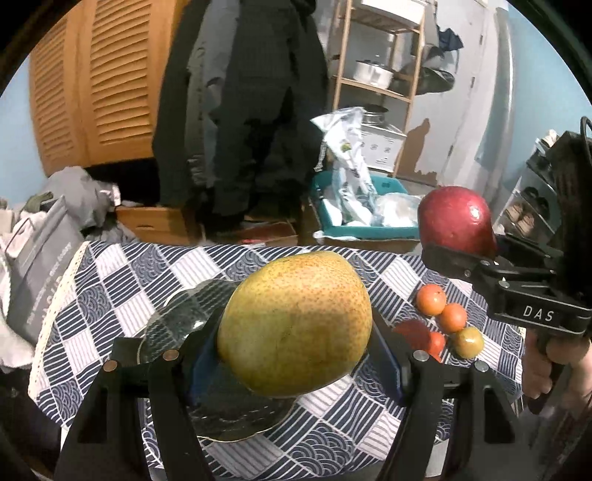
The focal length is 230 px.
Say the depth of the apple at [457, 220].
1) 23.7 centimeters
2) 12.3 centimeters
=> 2) 12.3 centimeters
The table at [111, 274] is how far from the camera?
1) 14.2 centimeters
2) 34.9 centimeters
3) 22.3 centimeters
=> 2) 34.9 centimeters
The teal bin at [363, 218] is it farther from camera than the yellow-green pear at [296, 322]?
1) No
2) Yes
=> 2) Yes
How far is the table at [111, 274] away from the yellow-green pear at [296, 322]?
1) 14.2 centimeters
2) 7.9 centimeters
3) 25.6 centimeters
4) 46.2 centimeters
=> 4) 46.2 centimeters
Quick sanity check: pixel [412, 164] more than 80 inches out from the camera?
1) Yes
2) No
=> 2) No
